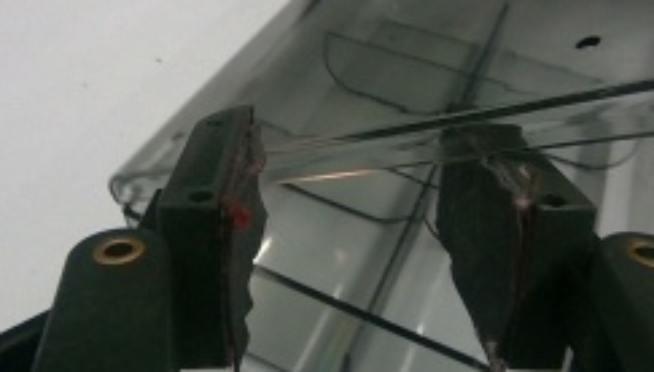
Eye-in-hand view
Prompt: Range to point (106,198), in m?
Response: approx. 0.199 m

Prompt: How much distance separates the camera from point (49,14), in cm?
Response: approx. 27.5 cm

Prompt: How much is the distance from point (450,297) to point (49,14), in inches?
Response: approx. 9.1 in

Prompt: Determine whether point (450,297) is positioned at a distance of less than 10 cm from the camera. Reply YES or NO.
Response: NO

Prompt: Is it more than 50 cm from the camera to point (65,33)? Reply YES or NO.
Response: NO

